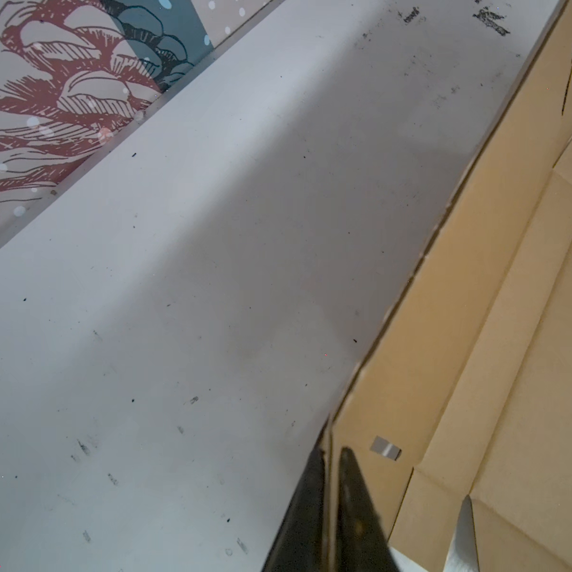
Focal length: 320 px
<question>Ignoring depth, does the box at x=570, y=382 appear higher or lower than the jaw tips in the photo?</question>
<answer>higher</answer>
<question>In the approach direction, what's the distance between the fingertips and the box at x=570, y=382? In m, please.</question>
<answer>0.138 m</answer>
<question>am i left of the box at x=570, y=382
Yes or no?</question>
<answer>yes</answer>
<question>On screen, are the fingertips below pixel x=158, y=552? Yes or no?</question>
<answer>no</answer>
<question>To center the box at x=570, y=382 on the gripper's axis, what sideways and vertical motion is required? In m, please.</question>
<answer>right by 0.199 m and down by 0.103 m</answer>
